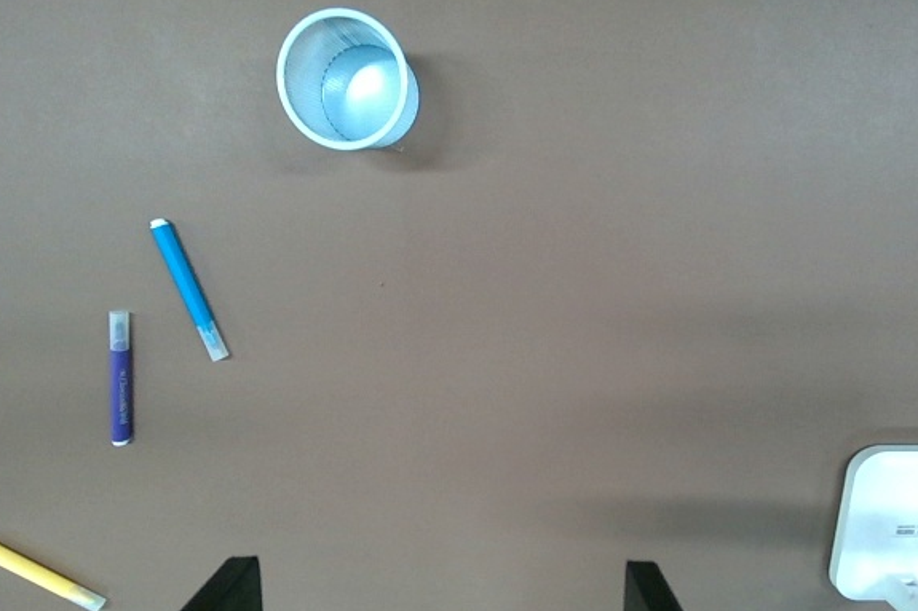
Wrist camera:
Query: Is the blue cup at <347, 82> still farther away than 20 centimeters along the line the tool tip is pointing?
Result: Yep.
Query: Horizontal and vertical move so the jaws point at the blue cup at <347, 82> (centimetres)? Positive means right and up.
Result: [-10.1, 23.6]
